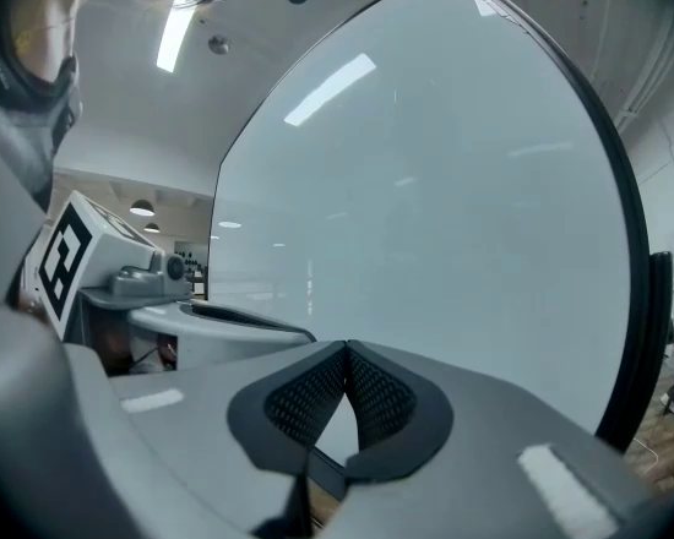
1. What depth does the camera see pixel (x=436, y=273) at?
14.8 cm
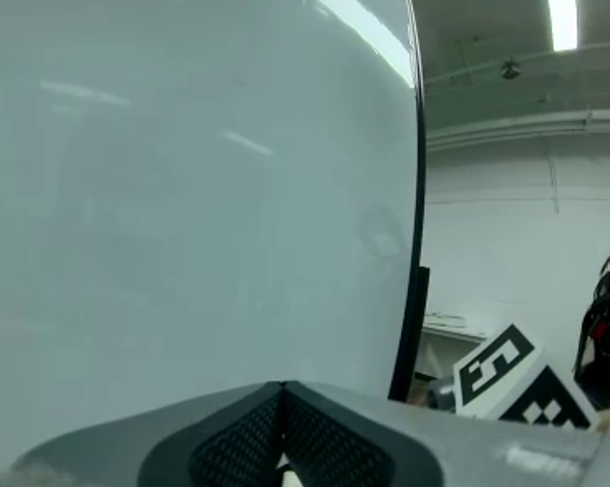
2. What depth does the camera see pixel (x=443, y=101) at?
266.5 cm
